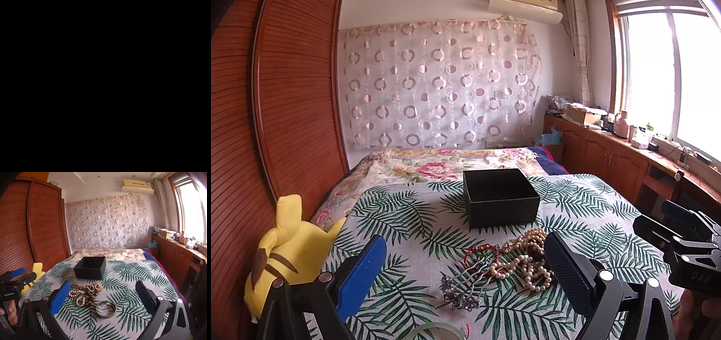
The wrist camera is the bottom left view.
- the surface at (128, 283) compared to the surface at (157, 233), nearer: The surface at (128, 283)
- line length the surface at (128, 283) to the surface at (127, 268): 116 millimetres
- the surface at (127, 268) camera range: 398 millimetres
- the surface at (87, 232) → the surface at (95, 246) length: 496 millimetres
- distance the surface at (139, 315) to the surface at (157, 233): 2165 millimetres
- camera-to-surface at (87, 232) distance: 2177 millimetres
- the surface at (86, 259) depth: 450 millimetres
